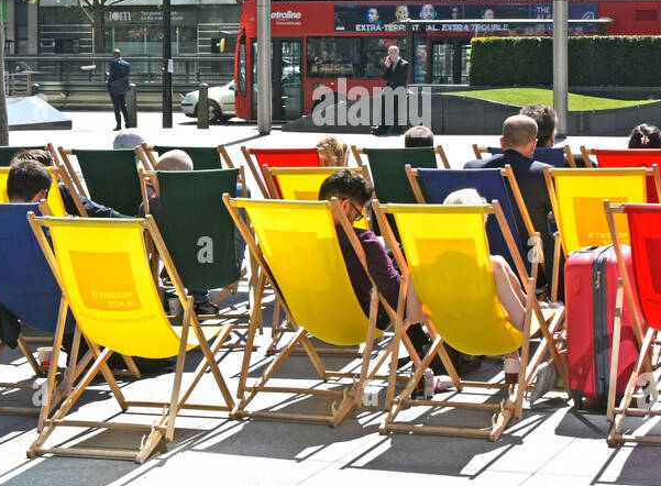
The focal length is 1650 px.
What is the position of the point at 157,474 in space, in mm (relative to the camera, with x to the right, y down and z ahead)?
(-698, 935, 6744)

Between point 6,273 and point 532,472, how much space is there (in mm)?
2771

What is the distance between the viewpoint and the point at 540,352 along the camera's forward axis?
7.89 metres

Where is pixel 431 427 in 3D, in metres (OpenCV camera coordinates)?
(0.45, 0.82, 7.37)

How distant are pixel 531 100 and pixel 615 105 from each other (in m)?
1.59

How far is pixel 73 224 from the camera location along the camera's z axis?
7172 millimetres

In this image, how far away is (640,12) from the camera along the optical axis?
113 ft

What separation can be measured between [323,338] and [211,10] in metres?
65.3

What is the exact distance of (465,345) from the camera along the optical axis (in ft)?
25.1

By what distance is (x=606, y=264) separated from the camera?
7614 millimetres

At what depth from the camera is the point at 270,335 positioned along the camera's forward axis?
390 inches

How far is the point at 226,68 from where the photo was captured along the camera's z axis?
5447 cm

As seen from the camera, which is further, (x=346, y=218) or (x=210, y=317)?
(x=210, y=317)

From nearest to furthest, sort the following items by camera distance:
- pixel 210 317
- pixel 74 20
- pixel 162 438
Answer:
pixel 162 438, pixel 210 317, pixel 74 20

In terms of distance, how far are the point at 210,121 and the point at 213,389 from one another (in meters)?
30.2

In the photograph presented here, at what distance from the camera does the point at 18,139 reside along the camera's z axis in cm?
3326

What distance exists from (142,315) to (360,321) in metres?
1.17

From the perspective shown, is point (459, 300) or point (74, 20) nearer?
point (459, 300)

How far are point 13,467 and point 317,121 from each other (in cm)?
2666

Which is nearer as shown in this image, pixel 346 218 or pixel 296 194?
pixel 346 218

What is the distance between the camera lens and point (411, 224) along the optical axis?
24.2 ft

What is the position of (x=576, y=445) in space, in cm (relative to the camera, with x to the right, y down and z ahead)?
(106, 87, 708)

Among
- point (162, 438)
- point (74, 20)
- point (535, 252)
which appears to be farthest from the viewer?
point (74, 20)
